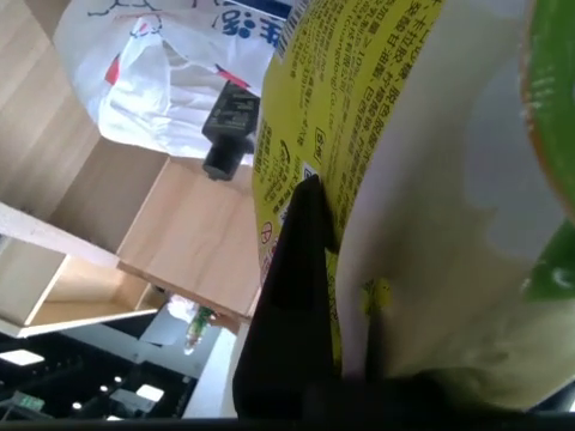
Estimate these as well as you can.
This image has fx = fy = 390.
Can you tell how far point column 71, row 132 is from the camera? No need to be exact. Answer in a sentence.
The estimated depth of point column 71, row 132 from the camera is 0.69 m.

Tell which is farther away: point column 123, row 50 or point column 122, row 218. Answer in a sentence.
Between point column 123, row 50 and point column 122, row 218, the greater distance from the camera belongs to point column 122, row 218.

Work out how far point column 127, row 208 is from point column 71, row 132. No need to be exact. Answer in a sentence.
The 3D distance between point column 127, row 208 and point column 71, row 132 comes to 0.18 m.

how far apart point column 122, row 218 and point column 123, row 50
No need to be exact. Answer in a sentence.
Taking depth into account, point column 122, row 218 and point column 123, row 50 are 0.51 m apart.

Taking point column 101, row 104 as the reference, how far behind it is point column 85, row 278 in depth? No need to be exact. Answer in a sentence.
Point column 85, row 278 sits deeper in the scene than point column 101, row 104, by 0.85 m.

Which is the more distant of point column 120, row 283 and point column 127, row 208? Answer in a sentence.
Ranking point column 120, row 283 and point column 127, row 208 by depth, the farther comes out as point column 120, row 283.

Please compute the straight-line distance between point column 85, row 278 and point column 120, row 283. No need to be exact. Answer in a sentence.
The distance of point column 85, row 278 from point column 120, row 283 is about 0.34 m.

